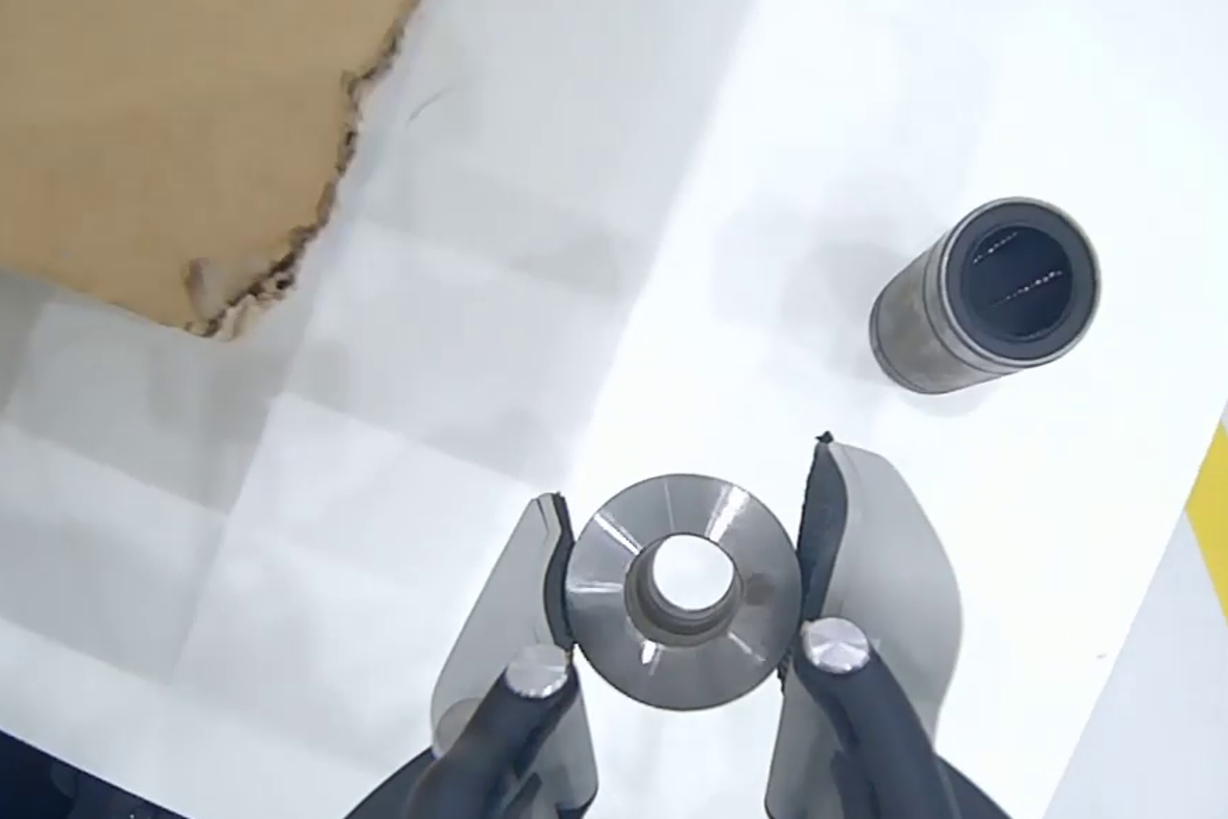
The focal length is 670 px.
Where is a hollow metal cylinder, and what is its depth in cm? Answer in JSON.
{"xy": [1003, 293], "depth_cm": 24.0}
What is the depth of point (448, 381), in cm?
26.3
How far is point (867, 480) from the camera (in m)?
0.109
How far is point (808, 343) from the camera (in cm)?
26.7
